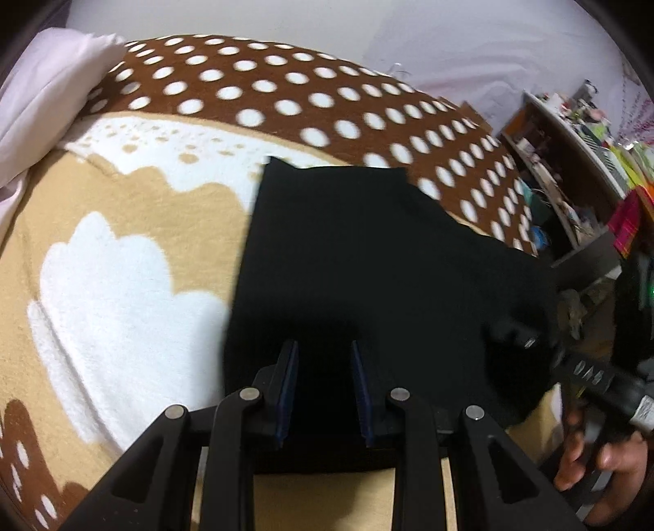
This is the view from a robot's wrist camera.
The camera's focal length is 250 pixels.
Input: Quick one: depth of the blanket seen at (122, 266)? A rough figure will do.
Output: 12 centimetres.
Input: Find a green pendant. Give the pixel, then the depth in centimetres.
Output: This image doesn't seem to have a green pendant in it.
